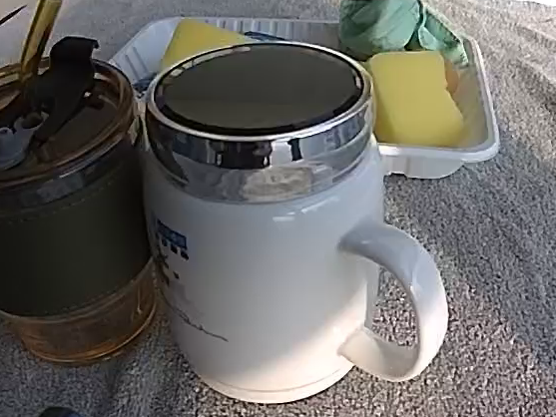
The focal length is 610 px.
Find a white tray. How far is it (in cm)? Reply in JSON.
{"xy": [481, 143], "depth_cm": 33.8}
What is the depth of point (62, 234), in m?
0.20
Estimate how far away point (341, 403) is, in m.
0.24
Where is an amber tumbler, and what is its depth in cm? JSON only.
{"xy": [42, 232], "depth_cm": 19.4}
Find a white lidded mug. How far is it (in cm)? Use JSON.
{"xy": [272, 262], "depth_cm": 19.3}
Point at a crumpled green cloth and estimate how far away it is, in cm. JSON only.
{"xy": [391, 21], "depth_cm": 40.0}
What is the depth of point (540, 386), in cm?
24.9
